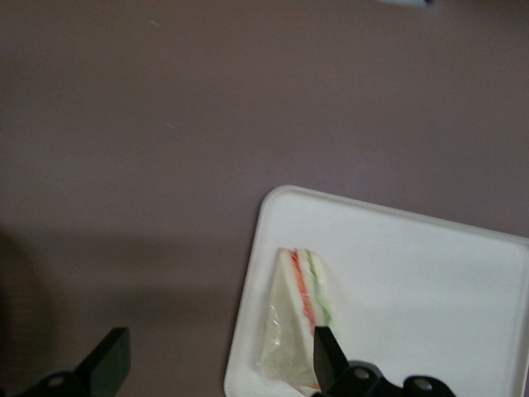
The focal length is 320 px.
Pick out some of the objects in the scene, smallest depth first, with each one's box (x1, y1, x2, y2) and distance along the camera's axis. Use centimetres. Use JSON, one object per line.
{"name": "wrapped sandwich", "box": [260, 248, 333, 395], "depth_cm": 37.5}
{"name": "white tray", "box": [224, 186, 529, 397], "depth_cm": 40.1}

